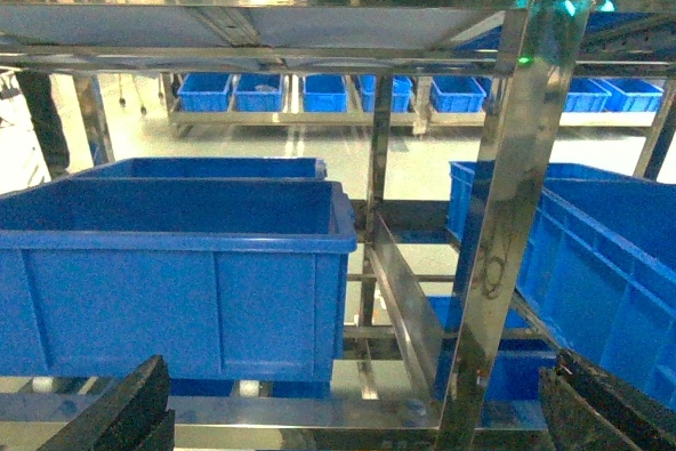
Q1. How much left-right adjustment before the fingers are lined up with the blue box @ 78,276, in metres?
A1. 0.251 metres left

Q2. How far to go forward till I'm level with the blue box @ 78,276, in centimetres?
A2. approximately 31.6 centimetres

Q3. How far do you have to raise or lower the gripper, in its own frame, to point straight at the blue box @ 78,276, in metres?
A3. 0.182 metres down

